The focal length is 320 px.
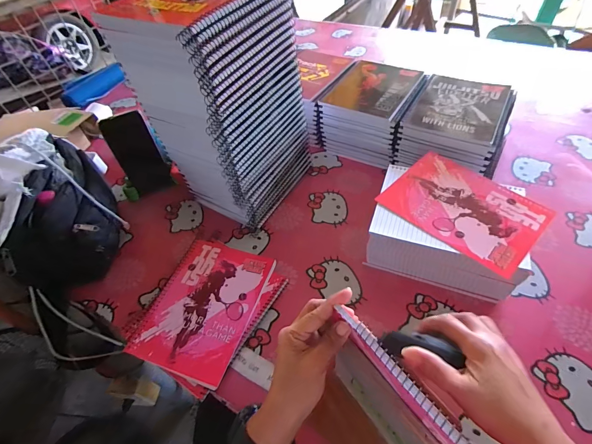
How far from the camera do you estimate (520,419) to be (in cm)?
24.4

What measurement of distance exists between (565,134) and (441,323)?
0.64m

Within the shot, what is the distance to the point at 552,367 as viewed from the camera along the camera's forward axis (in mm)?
397

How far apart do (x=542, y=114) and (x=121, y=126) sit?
903 mm

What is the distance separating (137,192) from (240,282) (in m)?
0.32

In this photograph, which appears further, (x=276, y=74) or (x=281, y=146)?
(x=281, y=146)

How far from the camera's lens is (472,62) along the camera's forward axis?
1006 millimetres

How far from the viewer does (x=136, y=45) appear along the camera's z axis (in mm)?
411

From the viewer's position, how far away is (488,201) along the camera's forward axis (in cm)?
45.9

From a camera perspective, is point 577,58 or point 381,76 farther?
point 577,58

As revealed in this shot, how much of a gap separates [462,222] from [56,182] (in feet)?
1.95

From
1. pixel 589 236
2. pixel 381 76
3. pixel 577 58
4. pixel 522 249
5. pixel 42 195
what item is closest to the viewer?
pixel 522 249

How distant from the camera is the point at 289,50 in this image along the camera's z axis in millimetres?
478

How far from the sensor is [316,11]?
6.537ft

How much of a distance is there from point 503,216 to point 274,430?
15.56 inches

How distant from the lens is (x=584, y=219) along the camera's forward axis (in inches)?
21.11

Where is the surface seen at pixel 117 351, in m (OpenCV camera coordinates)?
(-0.394, 0.287, 0.701)

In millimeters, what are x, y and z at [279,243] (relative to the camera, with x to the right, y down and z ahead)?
(-28, 37, 555)

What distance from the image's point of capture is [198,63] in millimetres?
327

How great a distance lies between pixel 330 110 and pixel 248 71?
25.6cm

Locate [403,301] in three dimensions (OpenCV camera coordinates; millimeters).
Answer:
(160, 117, 471)

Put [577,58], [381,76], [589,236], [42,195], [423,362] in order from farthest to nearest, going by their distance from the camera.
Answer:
[577,58], [381,76], [589,236], [42,195], [423,362]
